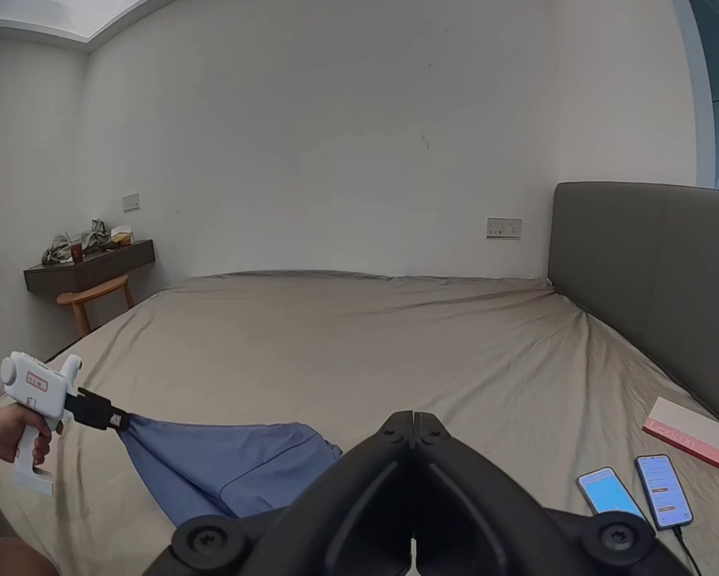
From the viewpoint of this photo, the point at (413,122) is 1211 millimetres away.
The camera's distance to the point at (554,377) comes out to 578 millimetres.
The depth gap between the point at (576,421) and the farther point at (381,29) is 649 millimetres.
The point at (311,407) sits 577 millimetres from the camera.
